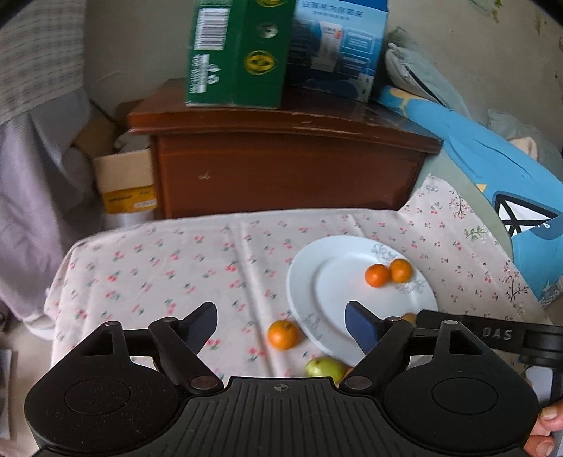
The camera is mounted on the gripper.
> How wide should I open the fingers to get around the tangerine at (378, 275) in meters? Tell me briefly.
Something like 0.03 meters.
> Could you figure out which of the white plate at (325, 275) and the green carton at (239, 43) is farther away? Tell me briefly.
The white plate lies farther out.
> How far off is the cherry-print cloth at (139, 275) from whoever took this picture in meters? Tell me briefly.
Maybe 0.29 meters.
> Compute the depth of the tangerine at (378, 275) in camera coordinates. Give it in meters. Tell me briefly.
It's about 0.32 meters away.
